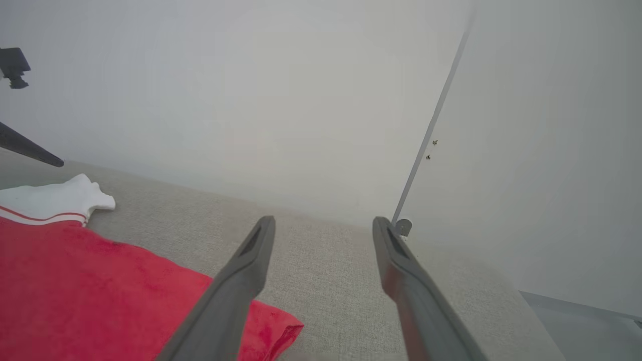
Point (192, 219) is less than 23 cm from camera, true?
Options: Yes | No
No
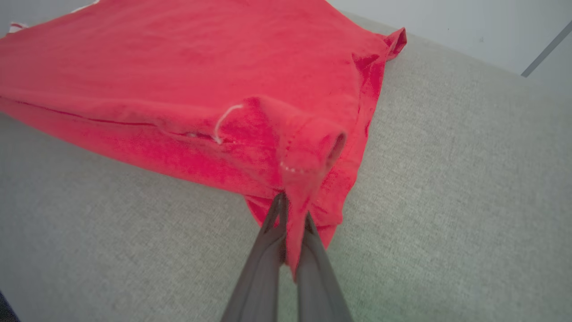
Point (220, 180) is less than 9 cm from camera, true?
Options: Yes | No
No
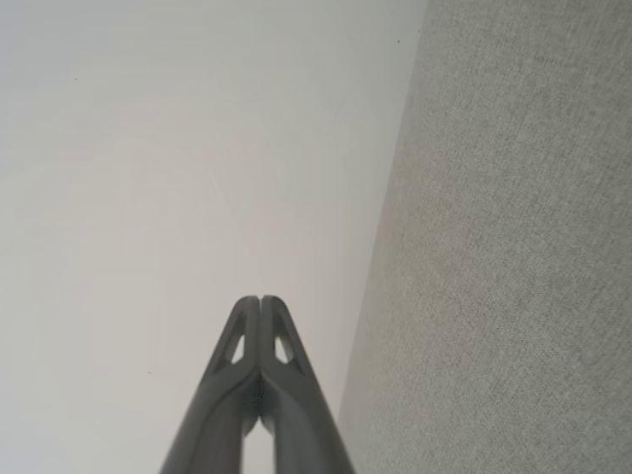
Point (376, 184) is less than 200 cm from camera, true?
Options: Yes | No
Yes
